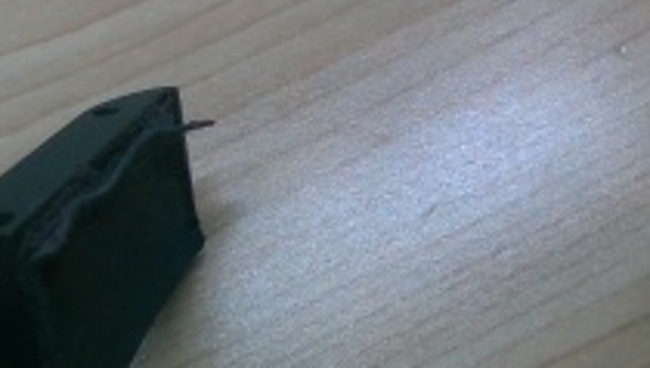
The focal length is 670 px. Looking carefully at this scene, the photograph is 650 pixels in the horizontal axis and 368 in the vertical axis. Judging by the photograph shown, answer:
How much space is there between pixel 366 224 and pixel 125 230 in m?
0.04

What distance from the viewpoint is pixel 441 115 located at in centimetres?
11.3

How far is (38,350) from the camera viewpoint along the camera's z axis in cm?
6.9

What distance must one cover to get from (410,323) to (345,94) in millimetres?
40

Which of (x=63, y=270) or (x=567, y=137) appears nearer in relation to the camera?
(x=63, y=270)

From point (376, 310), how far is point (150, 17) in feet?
0.21

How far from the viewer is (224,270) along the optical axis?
10.4 cm

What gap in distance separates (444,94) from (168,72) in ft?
0.15

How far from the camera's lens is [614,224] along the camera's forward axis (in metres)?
0.10

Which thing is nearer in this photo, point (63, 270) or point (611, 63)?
point (63, 270)

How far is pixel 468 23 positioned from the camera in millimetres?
121

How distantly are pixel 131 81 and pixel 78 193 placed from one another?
0.05m

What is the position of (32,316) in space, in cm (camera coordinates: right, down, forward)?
(-2.6, 1.2, 6.8)

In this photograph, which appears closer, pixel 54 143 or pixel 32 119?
pixel 54 143

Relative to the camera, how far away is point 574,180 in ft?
0.35

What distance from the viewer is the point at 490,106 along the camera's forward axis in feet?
0.37

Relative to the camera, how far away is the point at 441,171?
0.359 feet

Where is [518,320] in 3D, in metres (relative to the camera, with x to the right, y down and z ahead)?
(0.029, 0.021, 0.100)

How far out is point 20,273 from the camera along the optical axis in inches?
2.60

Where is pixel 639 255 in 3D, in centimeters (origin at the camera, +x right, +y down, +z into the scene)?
(5.1, 1.2, 10.3)

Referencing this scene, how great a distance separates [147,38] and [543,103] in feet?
0.23
